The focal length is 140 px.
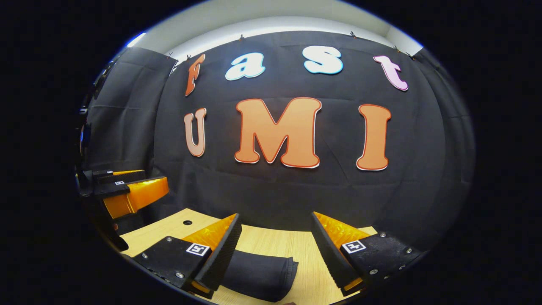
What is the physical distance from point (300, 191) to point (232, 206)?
0.370 m

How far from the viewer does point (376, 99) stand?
43.1cm

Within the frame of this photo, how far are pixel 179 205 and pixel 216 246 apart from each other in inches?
40.37

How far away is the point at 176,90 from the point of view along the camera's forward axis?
2.389ft

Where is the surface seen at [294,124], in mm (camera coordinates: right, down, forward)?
(89, -145, 532)

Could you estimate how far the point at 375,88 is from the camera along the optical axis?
16.62 inches

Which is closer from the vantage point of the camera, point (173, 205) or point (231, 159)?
point (231, 159)

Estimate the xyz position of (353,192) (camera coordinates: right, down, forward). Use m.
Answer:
(0.362, 0.187, 0.502)

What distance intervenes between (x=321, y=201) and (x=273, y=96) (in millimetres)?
563

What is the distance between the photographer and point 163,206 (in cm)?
74.7

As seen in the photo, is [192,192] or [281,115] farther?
[192,192]

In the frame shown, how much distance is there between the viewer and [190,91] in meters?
0.686

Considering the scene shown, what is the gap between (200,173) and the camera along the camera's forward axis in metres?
0.689

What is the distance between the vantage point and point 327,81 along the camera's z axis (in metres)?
0.484

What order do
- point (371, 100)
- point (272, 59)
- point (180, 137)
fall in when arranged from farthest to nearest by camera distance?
point (180, 137)
point (272, 59)
point (371, 100)

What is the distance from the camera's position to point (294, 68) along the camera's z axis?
51.3 cm

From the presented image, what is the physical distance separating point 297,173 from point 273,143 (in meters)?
0.171

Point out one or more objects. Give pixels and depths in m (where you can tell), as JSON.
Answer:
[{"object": "pale wooden bench", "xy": [292, 243], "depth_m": 0.506}, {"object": "folded jeans", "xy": [260, 275]}]
